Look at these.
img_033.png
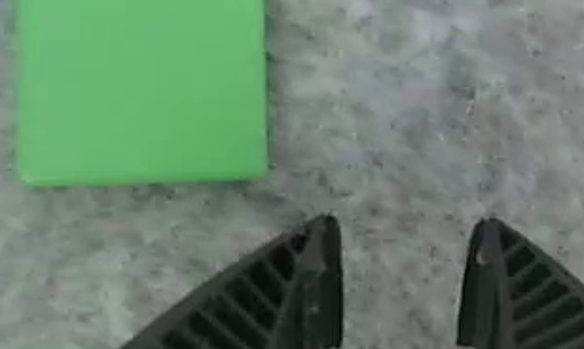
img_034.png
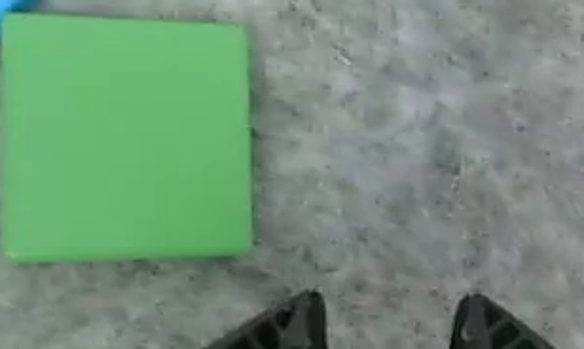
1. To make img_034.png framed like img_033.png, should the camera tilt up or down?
Down.
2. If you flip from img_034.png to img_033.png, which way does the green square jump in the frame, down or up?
Up.
